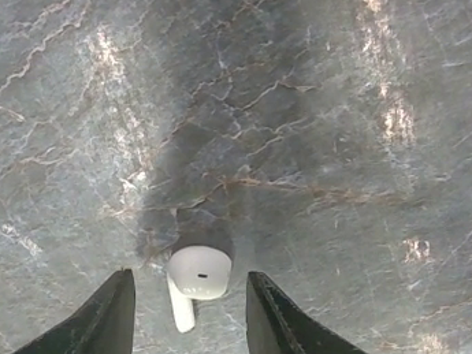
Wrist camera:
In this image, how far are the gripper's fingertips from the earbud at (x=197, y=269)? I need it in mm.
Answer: Distance from the fingertips to the earbud at (x=197, y=269): 6 mm.
